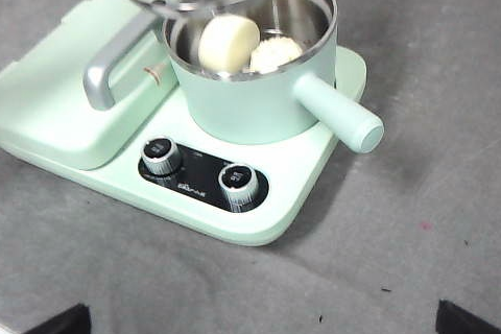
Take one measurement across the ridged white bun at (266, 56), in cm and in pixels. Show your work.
Physical span ≈ 4.6 cm
Endpoints: (251, 65), (294, 41)
Span in the image = √((294 - 251)² + (65 - 41)²) = 49 px
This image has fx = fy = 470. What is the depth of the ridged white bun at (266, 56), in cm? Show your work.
Depth = focal length · physical span / span in the image = 470 · 4.6 / 49 = 44.1 cm
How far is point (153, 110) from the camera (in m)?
0.487
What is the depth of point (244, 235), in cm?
39.6
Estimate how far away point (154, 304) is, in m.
0.427
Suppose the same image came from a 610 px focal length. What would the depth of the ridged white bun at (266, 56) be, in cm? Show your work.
Depth = focal length · physical span / span in the image = 610 · 4.6 / 49 = 57.3 cm
